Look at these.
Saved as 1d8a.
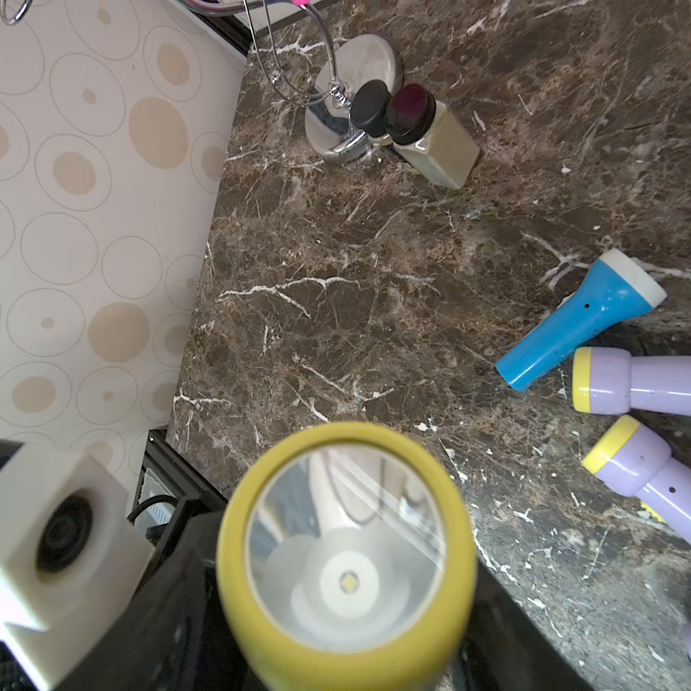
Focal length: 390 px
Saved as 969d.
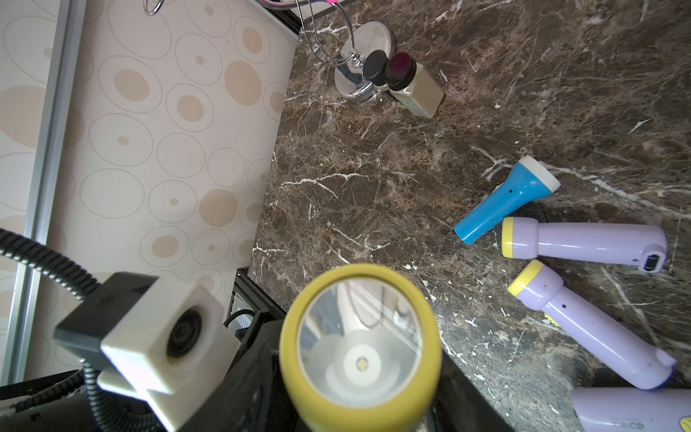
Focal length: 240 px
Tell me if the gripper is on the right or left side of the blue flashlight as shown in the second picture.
left
